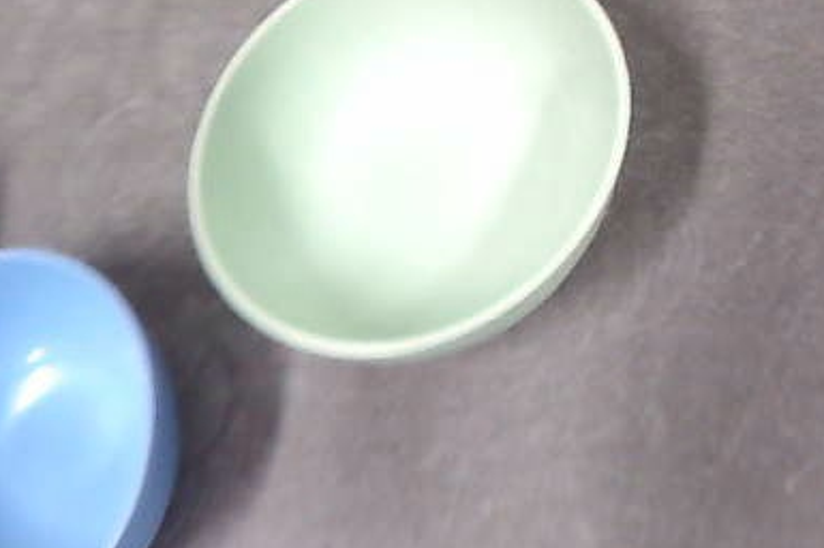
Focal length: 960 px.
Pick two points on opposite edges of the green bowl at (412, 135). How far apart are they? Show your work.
Real span ~ 13.7 cm
Opposite edges: (193, 148), (623, 148)
Span in the image = 623 - 193 = 430 px
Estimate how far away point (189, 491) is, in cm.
35.1
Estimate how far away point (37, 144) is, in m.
0.421
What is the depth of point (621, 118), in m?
0.262
